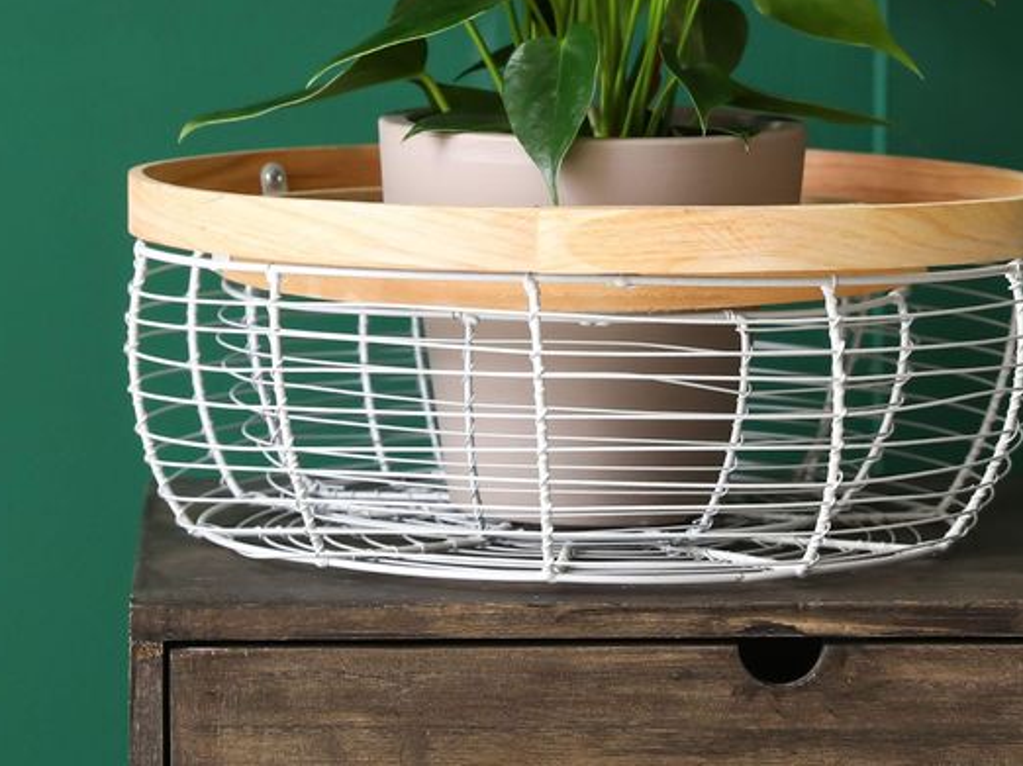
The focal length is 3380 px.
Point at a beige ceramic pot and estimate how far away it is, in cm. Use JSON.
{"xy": [586, 353], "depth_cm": 103.9}
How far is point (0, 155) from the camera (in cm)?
134.6
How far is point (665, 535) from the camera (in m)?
1.084
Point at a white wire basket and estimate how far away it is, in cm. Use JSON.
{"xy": [586, 373], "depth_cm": 107.4}
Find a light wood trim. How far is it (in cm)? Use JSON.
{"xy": [586, 241], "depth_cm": 103.1}
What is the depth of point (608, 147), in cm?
108.6
